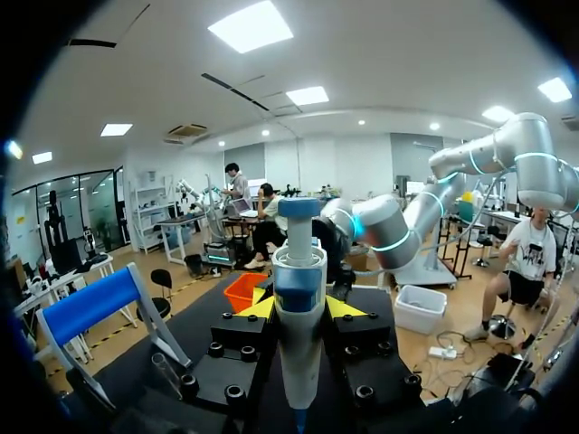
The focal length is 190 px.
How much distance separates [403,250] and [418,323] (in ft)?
4.181

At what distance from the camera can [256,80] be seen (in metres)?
1.963

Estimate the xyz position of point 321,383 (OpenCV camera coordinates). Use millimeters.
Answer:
(49, 335, 303)

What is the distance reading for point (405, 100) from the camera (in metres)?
2.449

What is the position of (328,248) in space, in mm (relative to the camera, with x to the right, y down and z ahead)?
(45, 33, 282)

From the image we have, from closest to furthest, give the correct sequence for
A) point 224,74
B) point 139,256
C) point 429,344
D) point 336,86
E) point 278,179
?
point 429,344 < point 224,74 < point 336,86 < point 139,256 < point 278,179

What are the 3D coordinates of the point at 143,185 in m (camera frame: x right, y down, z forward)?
(-3.715, -0.960, 3.417)

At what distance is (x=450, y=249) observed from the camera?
2.737 metres

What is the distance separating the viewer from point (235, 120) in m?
3.445

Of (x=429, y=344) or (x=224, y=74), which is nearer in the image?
(x=429, y=344)

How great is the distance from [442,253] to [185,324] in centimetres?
352.3

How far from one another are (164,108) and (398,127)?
194.16 inches

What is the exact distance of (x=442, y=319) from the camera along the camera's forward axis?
1.223 meters

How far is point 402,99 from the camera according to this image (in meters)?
2.412

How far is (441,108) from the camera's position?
234.9cm

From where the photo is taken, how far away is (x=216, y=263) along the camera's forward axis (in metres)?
2.685

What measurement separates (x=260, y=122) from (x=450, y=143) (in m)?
5.213

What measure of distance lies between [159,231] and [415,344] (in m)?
5.026

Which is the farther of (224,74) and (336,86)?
(336,86)

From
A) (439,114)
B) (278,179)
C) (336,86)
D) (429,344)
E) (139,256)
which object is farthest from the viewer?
(278,179)

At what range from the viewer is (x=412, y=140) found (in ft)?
13.930

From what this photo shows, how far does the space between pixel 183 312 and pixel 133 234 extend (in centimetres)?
456.1

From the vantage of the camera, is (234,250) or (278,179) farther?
(278,179)
